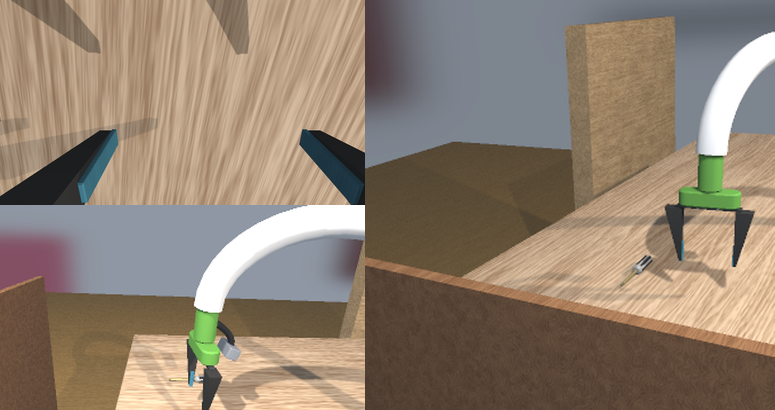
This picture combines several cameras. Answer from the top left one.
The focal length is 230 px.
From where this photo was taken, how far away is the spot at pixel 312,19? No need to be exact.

14 centimeters

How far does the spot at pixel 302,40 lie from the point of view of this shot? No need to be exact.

15 centimeters

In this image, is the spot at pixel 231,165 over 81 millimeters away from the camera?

yes

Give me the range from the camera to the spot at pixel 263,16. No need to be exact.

14 centimeters

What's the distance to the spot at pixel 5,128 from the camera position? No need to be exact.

18 centimeters

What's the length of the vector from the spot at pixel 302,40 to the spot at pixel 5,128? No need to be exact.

23 centimeters

